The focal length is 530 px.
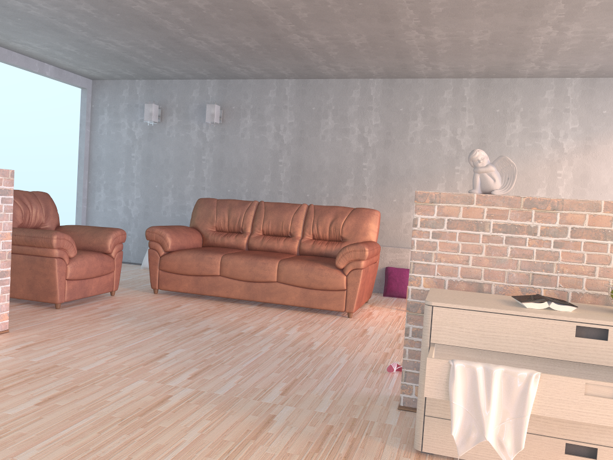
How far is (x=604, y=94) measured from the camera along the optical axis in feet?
18.1

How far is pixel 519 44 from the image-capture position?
4627mm

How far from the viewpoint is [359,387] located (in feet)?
9.30

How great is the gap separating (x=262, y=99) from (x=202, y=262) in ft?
8.44

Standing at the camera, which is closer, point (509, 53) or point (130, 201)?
point (509, 53)

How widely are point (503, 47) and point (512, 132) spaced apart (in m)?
1.29

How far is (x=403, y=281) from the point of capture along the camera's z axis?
584 cm

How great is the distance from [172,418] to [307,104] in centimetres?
479

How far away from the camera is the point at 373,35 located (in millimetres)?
4639

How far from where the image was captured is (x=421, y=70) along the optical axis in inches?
224

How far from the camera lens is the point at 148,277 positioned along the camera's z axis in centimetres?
612

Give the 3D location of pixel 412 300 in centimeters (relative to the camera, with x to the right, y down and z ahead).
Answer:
(50, 34, 253)

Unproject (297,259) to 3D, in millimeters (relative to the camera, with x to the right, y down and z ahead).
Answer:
(-84, 268, 4801)

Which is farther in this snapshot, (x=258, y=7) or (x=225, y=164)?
(x=225, y=164)

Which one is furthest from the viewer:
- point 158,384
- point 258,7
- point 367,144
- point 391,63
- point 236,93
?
point 236,93

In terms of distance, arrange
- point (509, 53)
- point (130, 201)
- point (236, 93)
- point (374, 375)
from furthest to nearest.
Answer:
point (130, 201), point (236, 93), point (509, 53), point (374, 375)

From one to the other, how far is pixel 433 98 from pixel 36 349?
186 inches

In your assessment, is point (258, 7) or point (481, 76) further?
point (481, 76)

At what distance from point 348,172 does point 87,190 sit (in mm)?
3696

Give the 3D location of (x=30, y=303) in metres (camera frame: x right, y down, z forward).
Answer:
(-2.27, 0.60, 4.37)

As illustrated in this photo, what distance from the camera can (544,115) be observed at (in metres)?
5.69

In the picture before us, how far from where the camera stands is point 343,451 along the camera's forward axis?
208cm

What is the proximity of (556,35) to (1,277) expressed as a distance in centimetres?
453
